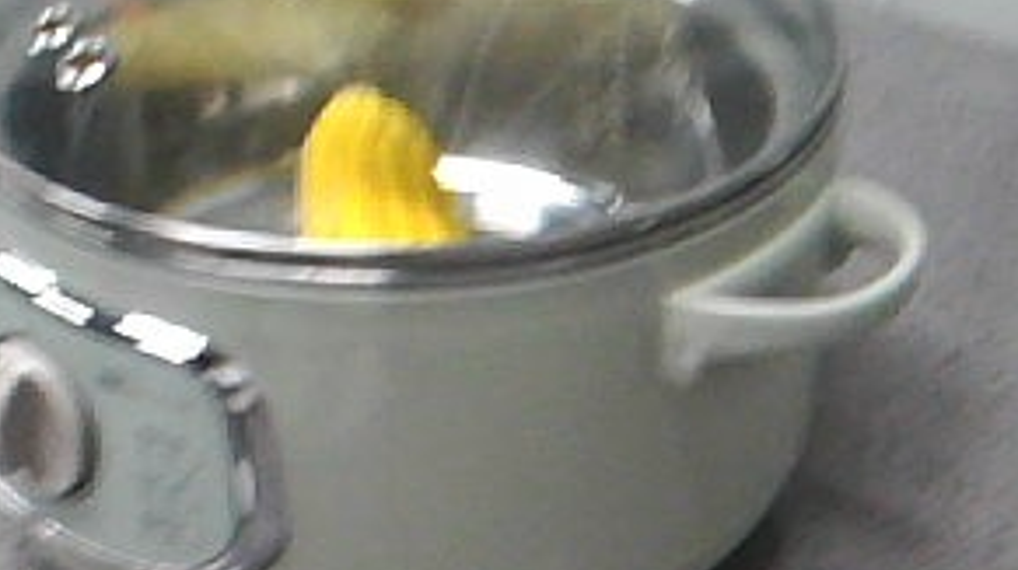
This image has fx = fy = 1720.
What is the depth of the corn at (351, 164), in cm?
53.1
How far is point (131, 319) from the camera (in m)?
0.39
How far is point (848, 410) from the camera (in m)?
0.56
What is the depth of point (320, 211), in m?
0.49
